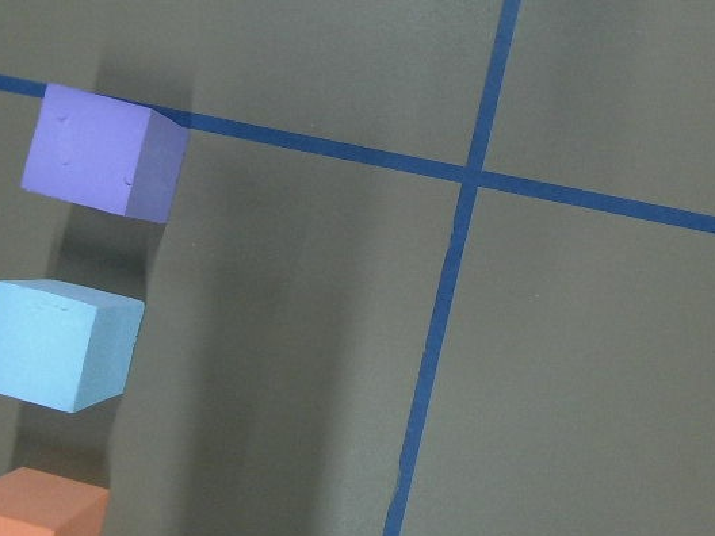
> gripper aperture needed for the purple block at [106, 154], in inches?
3.1 in
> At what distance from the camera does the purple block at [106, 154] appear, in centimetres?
32.1 cm
